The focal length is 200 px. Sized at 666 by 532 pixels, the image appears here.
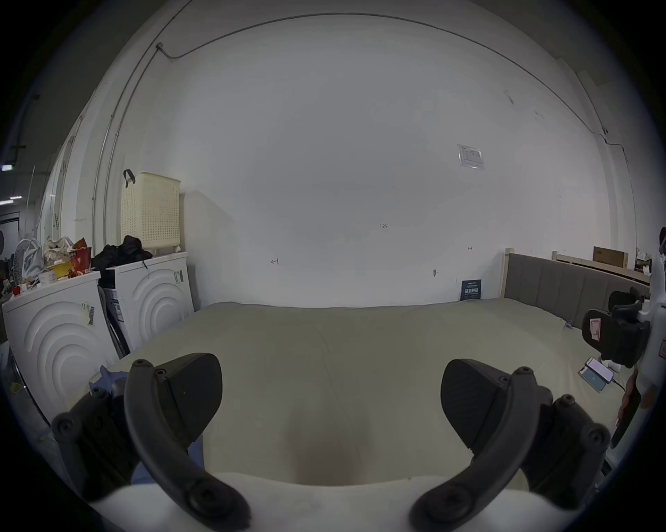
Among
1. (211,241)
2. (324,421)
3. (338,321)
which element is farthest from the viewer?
(211,241)

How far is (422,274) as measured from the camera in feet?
3.695

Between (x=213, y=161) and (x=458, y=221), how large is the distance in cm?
165.8

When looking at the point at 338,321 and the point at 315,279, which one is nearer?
the point at 338,321

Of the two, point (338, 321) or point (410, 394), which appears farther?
point (338, 321)

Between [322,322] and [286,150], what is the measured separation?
1.000 meters

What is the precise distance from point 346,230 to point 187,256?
1.113 meters

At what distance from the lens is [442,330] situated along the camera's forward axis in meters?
0.743

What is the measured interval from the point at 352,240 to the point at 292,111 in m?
0.926

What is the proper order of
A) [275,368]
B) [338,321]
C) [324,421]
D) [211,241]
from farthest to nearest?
[211,241], [338,321], [275,368], [324,421]

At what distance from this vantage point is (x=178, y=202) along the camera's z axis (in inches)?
39.91

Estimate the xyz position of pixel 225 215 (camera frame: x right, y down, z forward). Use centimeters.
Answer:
(-68.2, -32.8, 110.4)

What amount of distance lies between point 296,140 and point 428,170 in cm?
81.9

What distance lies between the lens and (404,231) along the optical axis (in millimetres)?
1091

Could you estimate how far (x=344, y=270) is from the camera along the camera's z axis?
3.712 feet

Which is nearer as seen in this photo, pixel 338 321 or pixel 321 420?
pixel 321 420

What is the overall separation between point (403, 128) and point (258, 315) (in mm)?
1403

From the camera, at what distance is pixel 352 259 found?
1.122 metres

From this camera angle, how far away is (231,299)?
3.881 feet

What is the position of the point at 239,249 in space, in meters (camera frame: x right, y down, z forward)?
(-0.587, -0.111, 1.134)

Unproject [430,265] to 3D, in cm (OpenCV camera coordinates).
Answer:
(59.5, -1.1, 111.7)

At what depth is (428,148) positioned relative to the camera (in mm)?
1002

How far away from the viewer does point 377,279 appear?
1134 millimetres
